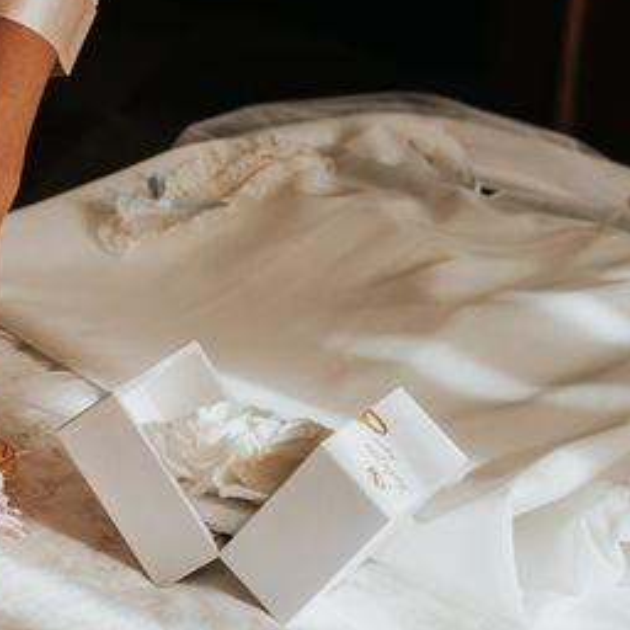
Q1. Checking: how far is the open gift box at (276, 525) from my camera right now (inches)?
A1. Around 44.8 inches.

Q2. Tell me the distance from the viewpoint to the spot at pixel (52, 628). [inches]
A2. It's about 45.1 inches away.

Q3. How far is the open gift box at (276, 525) to the spot at pixel (458, 353) (inches)?
A3. Around 8.0 inches.

Q4. Depth estimate for the spot at pixel (134, 562), please. [inches]
A4. Depth: 46.9 inches.

Q5. For this image, determine the depth of the spot at pixel (458, 353). [inches]
A5. It's about 51.2 inches away.

Q6. Compute the depth of the spot at pixel (367, 476) in camera coordinates. [inches]
A6. I'd say 44.0 inches.

